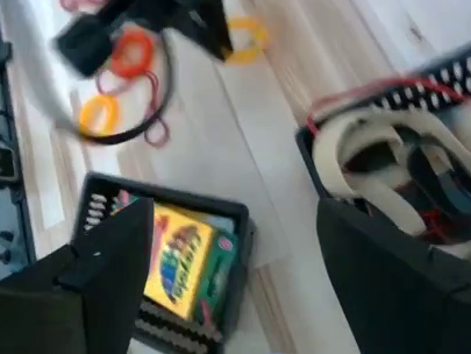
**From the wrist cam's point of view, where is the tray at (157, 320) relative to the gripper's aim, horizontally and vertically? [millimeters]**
left 44 mm, down 171 mm

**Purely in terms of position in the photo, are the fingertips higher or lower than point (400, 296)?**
higher

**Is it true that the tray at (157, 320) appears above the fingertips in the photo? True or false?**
false

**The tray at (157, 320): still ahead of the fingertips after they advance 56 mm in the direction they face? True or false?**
true

